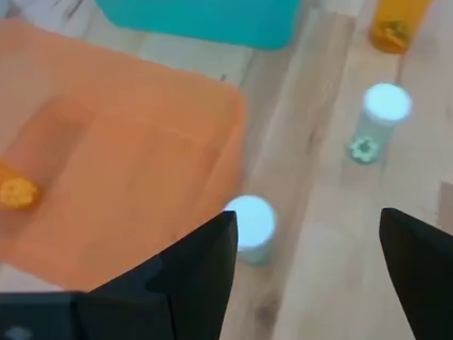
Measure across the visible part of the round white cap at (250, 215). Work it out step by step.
True size ≈ 2.6 cm
Edges: (243, 196), (262, 244)
Size in pixels = sqrt((262 - 243)^2 + (244 - 196)^2) = 52 px
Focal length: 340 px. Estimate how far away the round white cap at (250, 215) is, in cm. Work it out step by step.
Distance from the camera = focal length * true size / size in pixels = 340 * 2.6 / 52 = 17.0 cm
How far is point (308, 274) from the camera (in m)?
0.218
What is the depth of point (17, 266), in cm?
21.6
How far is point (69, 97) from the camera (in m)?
0.271
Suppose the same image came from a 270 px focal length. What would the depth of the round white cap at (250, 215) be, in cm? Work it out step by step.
Distance from the camera = focal length * true size / size in pixels = 270 * 2.6 / 52 = 13.5 cm
